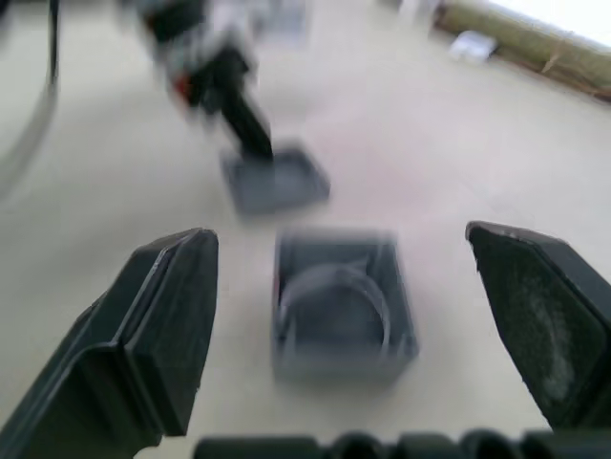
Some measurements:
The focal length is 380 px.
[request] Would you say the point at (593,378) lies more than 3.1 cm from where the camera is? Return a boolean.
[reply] true
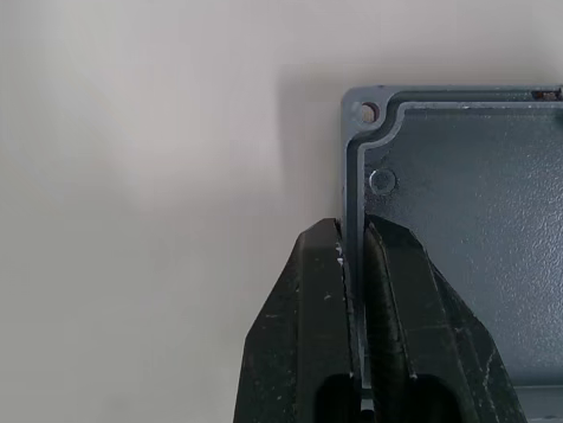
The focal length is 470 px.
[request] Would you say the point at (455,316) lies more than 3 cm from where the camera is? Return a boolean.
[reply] true
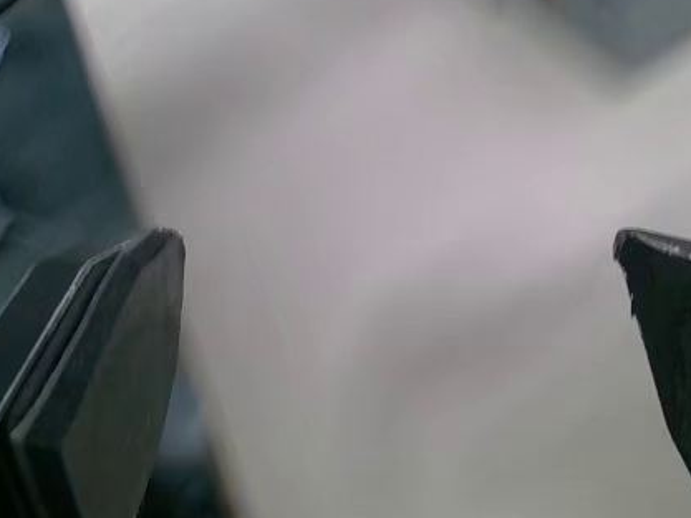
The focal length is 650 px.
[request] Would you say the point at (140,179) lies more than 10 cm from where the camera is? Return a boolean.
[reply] true
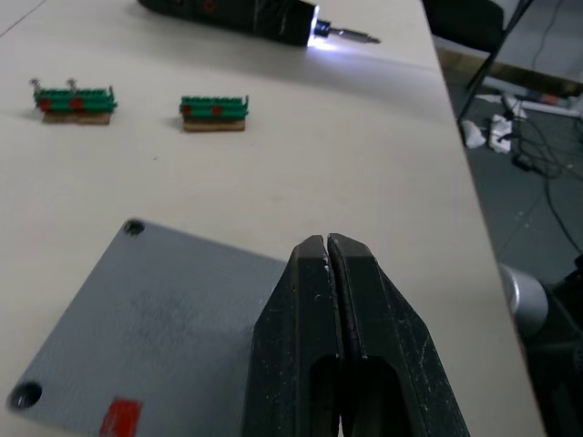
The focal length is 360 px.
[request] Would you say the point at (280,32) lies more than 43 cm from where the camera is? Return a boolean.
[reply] false
